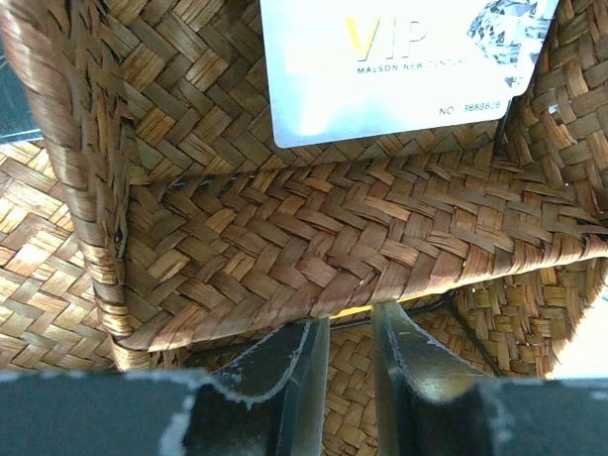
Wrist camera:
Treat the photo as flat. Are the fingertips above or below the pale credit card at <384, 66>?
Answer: Below.
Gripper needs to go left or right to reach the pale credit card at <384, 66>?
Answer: Right.
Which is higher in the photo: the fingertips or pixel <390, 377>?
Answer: The fingertips.
